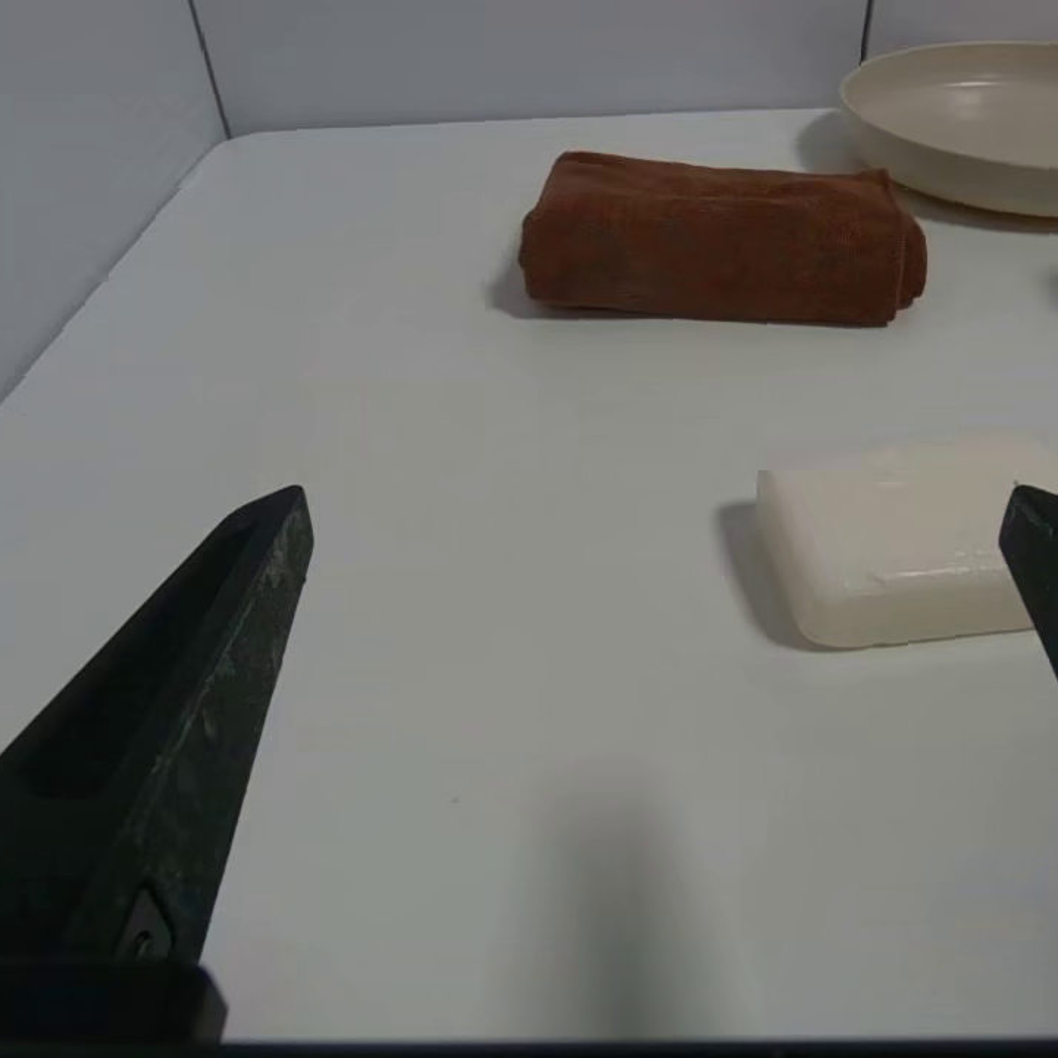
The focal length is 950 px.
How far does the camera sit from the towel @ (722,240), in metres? 0.375
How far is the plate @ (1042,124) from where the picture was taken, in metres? 0.525
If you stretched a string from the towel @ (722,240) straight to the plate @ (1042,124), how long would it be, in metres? 0.276
